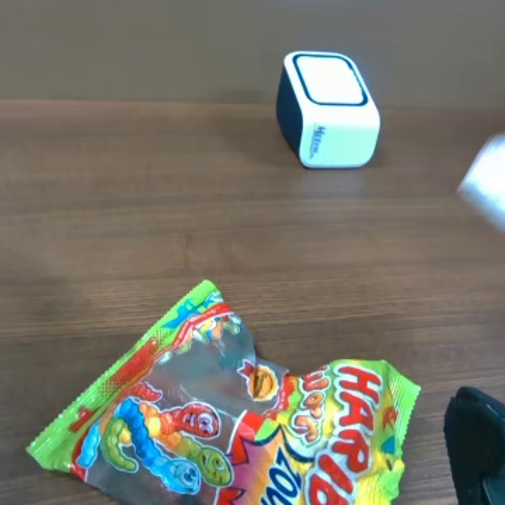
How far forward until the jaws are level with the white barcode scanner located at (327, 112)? 41.1 cm
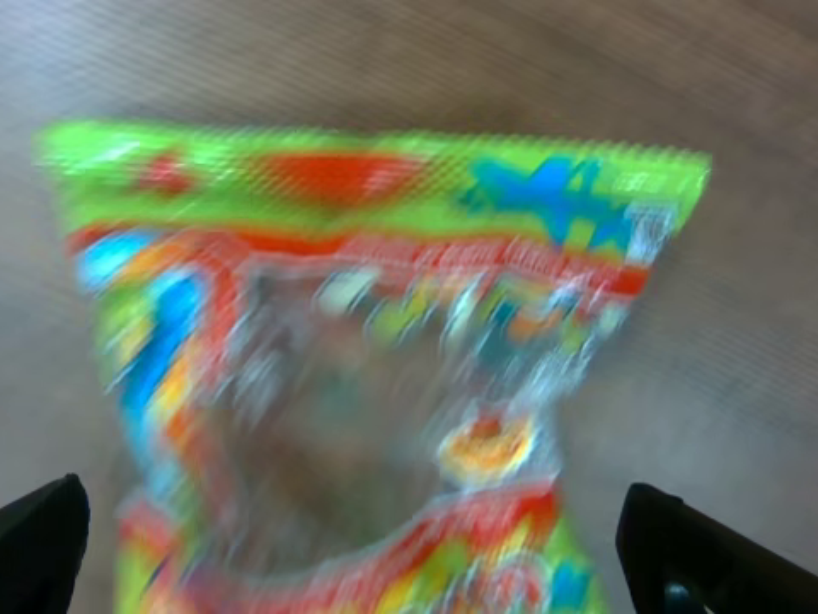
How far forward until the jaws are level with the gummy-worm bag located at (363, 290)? 6.2 cm
